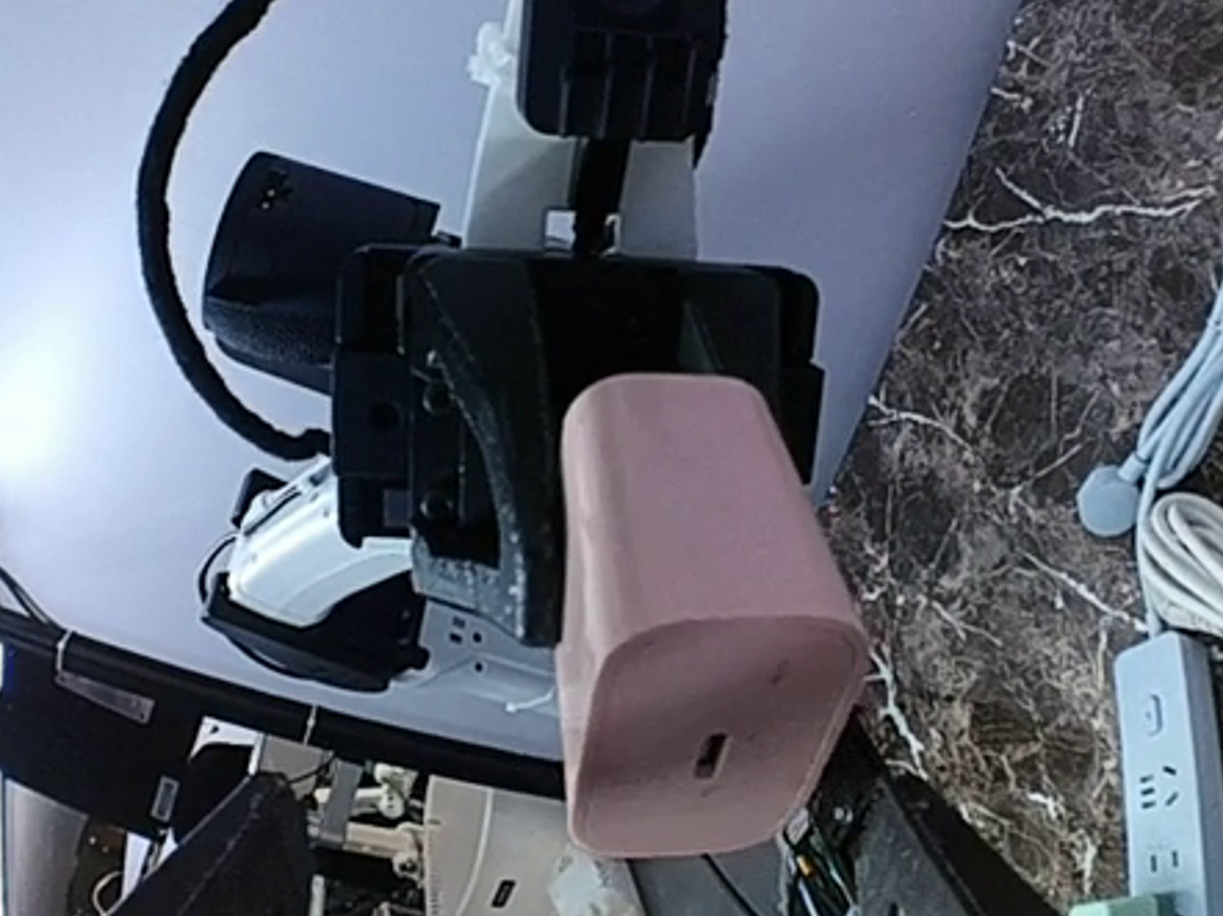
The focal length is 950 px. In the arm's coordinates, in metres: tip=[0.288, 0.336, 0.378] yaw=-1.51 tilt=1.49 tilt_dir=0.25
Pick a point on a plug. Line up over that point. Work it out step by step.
Plug: pixel (695, 621)
Going straight down, the gripper lands at: (617, 832)
Gap right in the picture ≈ 0.030 m
Gap up in the picture ≈ 0.007 m
Picture right, in the arm's axes = (cos(yaw), sin(yaw)) = (cos(-1.51), sin(-1.51)) = (0.061, -0.998)
Picture up, in the arm's axes = (-sin(yaw), cos(yaw)) = (0.998, 0.061)
Move = gap right × picture right + gap up × picture up = 0.030 × (0.061, -0.998) + 0.007 × (0.998, 0.061) = (0.009, -0.030) m
Target = tip + move = (0.288, 0.336) + (0.009, -0.030) = (0.297, 0.306) m
Length of the move = √(0.009² + (-0.030)²) = 0.031 m
Lined up already (within 0.02 m)? 0.031 ≥ 0.02, so no
